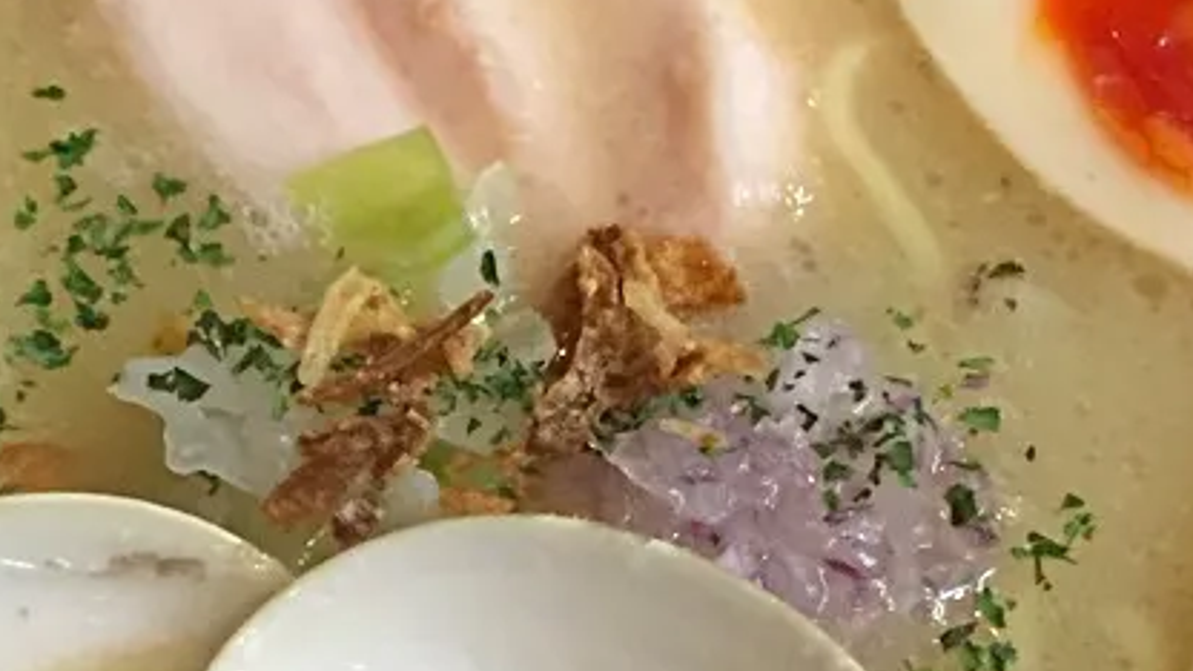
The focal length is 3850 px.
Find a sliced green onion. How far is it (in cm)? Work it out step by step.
Pixel: (385, 207)
Opposite edges: (288, 182), (466, 227)
Size in the image = sqrt((466 - 288)**2 + (227 - 182)**2) = 184 px
Real size ~ 1.5 cm
Distance from the camera = focal length * real size / size in the image = 3850 * 1.5 / 184 = 31.4 cm
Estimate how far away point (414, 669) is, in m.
0.278
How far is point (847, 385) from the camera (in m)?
0.297
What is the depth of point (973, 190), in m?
0.314
